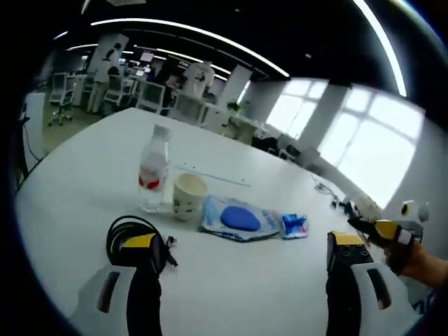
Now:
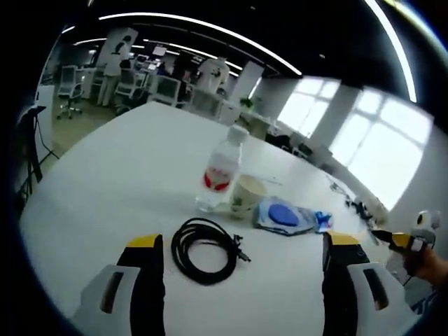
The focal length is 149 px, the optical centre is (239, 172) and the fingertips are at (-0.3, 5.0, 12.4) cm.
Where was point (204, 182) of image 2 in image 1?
[139, 181]
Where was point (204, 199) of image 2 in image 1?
[143, 199]
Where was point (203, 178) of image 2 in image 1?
[138, 177]
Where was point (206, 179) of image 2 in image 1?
[139, 178]
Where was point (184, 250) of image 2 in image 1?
[112, 250]
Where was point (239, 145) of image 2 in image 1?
[167, 141]
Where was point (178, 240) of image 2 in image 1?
[111, 240]
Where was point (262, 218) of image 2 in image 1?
[209, 220]
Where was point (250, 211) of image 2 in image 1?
[194, 212]
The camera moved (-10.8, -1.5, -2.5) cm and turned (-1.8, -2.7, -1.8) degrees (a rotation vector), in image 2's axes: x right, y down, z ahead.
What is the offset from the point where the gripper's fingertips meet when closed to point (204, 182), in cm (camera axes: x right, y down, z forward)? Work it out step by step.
Match in image 1: (139, 181)
Lens distortion: too large to triangulate
Estimated depth ≈ 25.8 cm
Right of the camera = (x - centre x) * depth / focal length = (204 - 239) * 25.8 / 149 = -6.1 cm
Down from the camera = (y - centre y) * depth / focal length = (182 - 172) * 25.8 / 149 = 1.7 cm
From the fingertips = (right, down, depth) - fingertips = (-6.1, 1.7, 25.8) - (-0.3, 5.0, 12.4) = (-5.8, -3.3, 13.4) cm
Would the fingertips close on that exact spot? no
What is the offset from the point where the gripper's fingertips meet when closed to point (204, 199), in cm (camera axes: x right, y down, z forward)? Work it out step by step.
Match in image 1: (143, 199)
Lens distortion: too large to triangulate
Estimated depth ≈ 27.7 cm
Right of the camera ≈ -6.6 cm
Down from the camera ≈ 5.2 cm
From the fingertips = (right, down, depth) - fingertips = (-6.6, 5.2, 27.7) - (-0.3, 5.0, 12.4) = (-6.3, 0.2, 15.3) cm
Would the fingertips close on that exact spot? no
